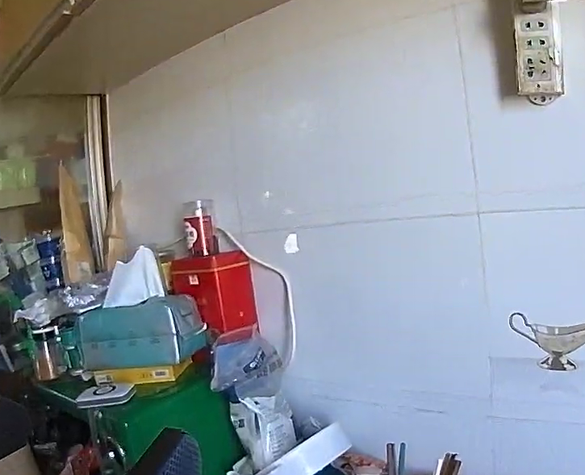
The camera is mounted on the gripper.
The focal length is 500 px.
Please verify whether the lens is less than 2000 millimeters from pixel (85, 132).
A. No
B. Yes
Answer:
B.
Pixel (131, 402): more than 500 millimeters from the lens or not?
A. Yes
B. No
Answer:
A.
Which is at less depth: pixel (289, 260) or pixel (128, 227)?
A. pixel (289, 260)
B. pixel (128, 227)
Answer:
A.
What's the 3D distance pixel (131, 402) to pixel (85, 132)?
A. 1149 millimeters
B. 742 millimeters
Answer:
B.
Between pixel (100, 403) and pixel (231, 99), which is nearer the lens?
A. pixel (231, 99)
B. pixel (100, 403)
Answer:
B.
